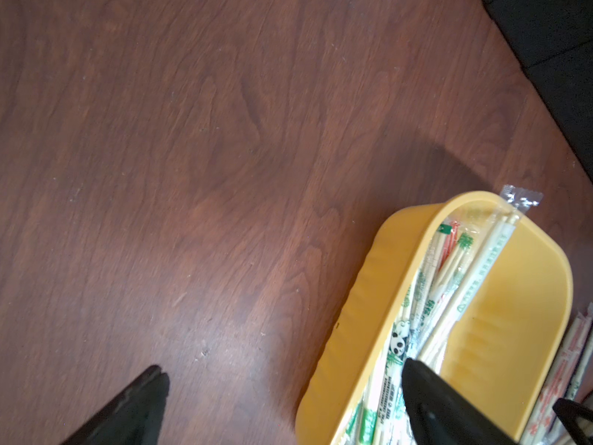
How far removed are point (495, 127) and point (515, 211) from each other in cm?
11.4

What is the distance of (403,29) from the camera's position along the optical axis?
0.21 meters

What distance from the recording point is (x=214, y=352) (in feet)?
0.60

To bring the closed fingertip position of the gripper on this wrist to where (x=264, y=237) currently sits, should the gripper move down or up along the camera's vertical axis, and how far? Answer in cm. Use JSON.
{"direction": "up", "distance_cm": 4.1}

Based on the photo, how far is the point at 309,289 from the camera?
201mm

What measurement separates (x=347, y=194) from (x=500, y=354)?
0.19 meters

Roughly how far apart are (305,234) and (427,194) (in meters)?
0.12

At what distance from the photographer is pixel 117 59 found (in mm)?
149

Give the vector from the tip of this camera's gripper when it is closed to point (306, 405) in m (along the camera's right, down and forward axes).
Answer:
(0.010, 0.082, 0.099)

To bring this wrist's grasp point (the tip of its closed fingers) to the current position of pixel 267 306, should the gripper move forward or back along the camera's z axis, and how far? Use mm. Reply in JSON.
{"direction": "forward", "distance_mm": 97}

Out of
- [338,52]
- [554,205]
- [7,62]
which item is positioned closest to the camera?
[7,62]

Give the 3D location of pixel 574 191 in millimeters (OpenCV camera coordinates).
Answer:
(314, -32, 292)

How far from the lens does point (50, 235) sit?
0.15 metres

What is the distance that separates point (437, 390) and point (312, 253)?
0.422 ft

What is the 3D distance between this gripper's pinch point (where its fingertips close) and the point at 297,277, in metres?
0.10

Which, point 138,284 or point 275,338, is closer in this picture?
point 138,284

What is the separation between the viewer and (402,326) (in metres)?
0.21

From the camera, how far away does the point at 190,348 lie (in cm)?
17.7

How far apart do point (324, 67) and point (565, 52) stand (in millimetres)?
207

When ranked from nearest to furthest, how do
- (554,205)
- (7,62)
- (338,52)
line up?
(7,62) → (338,52) → (554,205)

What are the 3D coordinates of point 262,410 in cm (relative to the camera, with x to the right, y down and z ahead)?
(-2.8, 14.2, 19.8)

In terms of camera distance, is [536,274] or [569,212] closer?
[536,274]

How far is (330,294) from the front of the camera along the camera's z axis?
0.21 meters

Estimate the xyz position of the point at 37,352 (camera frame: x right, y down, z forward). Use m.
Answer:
(-0.161, 0.076, 0.149)

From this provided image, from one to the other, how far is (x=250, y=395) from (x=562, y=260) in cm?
25.7

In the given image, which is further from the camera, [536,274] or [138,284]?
[536,274]

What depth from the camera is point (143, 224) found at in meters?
0.16
